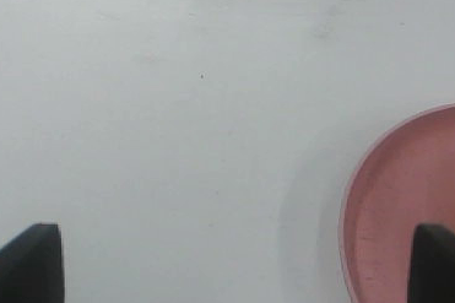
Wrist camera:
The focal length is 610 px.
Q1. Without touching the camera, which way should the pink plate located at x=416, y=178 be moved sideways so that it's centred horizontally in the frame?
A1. Left.

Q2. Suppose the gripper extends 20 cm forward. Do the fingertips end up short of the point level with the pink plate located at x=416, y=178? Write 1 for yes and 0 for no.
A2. 1

